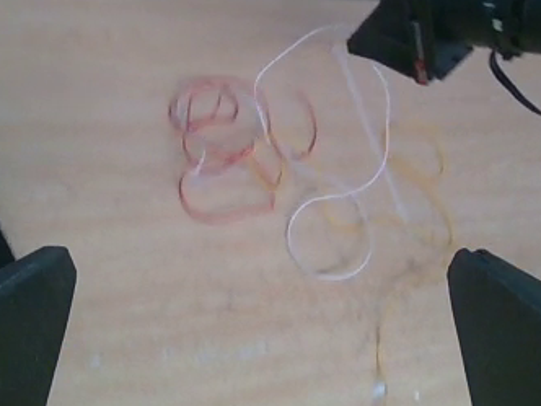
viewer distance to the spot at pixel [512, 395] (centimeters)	11.2
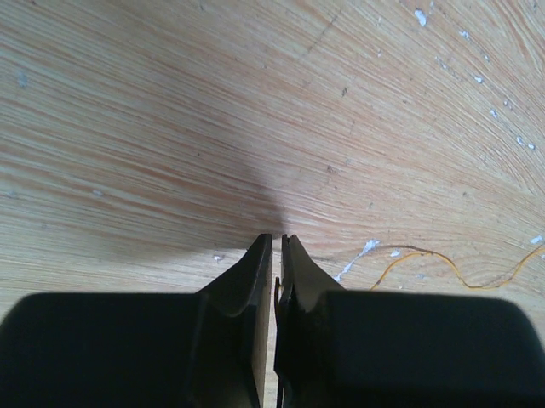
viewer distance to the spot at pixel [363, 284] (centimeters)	20.1
